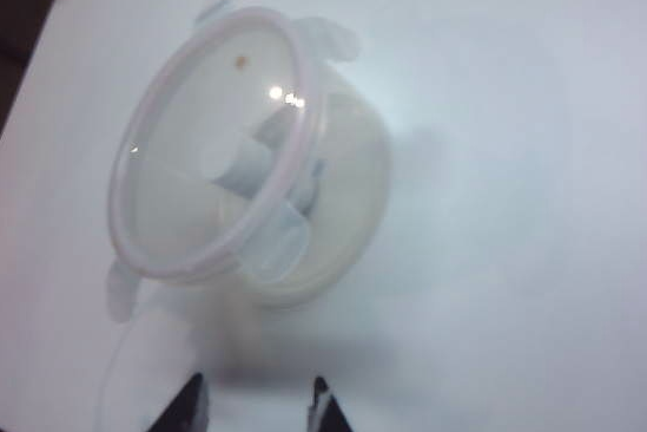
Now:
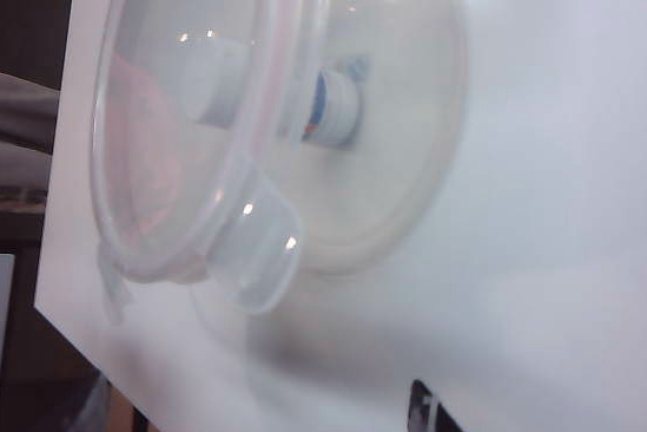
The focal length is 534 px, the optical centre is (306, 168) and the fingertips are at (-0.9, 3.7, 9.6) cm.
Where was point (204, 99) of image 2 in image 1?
[223, 166]
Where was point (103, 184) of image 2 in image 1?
[119, 211]
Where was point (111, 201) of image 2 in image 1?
[129, 225]
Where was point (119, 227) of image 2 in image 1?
[138, 245]
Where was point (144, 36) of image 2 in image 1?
[166, 122]
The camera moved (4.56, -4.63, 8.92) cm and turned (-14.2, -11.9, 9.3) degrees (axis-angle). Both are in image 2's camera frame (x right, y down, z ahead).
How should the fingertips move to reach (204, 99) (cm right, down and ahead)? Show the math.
Match in image 1: (223, 166)
Lens distortion: small
With the camera's turn undone = (223, 166) rotated by (14.2, 11.9, -9.3) degrees = (324, 36)
Parallax in x = 324 - 204 = 120 px
Pixels from centre = 324 - 306 = 18 px
Depth = (focal length · move right - pixels from centre · move ahead) / parallax = (534 · 4.56 - 18 · 8.92) / 120 = (2435.04 - 160.56) / 120 = 2274.48 / 120 = 19.0 cm
Right of the camera = (x - centre x) · depth / focal length = (204 - 306) · 19.0 / 534 = -3.6 cm
Down from the camera = (y - centre y) · depth / focal length = (99 - 168) · 19.0 / 534 = -2.5 cm
Offset = (right, down, depth) - fingertips = (-3.6, -2.5, 19.0) - (-0.9, 3.7, 9.6) = (-2.7, -6.2, 9.4) cm
Between the fingers? no
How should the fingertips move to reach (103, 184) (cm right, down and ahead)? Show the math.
Match in image 1: (119, 211)
Lens distortion: small
With the camera's turn undone = (119, 211) rotated by (14.2, 11.9, -9.3) degrees = (234, 99)
Parallax in x = 234 - 103 = 131 px
Pixels from centre = 234 - 306 = -72 px
Depth = (focal length · move right - pixels from centre · move ahead) / parallax = (534 · 4.56 - (-72) · 8.92) / 131 = (2435.04 - (-642.24)) / 131 = 3077.28 / 131 = 23.5 cm
Right of the camera = (x - centre x) · depth / focal length = (103 - 306) · 23.5 / 534 = -8.9 cm
Down from the camera = (y - centre y) · depth / focal length = (184 - 168) · 23.5 / 534 = 0.7 cm
Offset = (right, down, depth) - fingertips = (-8.9, 0.7, 23.5) - (-0.9, 3.7, 9.6) = (-8.0, -3.0, 13.9) cm
Between the fingers? no
